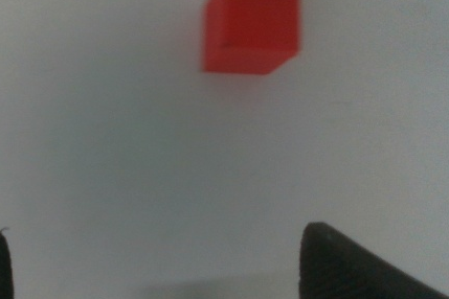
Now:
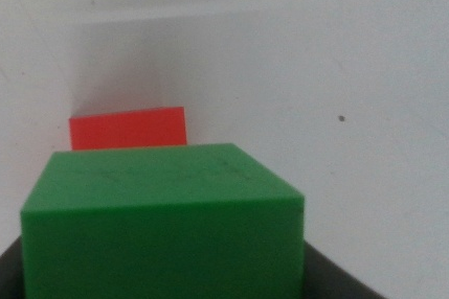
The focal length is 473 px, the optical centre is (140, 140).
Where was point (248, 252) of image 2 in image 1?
moved
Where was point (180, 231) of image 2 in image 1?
moved
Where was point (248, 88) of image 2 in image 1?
[405, 244]
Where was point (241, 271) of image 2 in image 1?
moved
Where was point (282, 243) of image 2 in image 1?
on the gripper
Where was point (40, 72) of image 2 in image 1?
[255, 234]
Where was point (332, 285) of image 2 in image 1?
on the gripper
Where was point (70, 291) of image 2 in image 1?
moved
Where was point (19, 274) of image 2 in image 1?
on the gripper
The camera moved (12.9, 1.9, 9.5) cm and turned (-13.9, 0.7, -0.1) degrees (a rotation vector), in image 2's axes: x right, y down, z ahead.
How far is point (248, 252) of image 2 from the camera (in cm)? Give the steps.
In image 1: it moved, so can't triangulate
Estimated depth ~ 9.9 cm
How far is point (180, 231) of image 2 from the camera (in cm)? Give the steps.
In image 1: it moved, so can't triangulate
Estimated depth ~ 9.6 cm
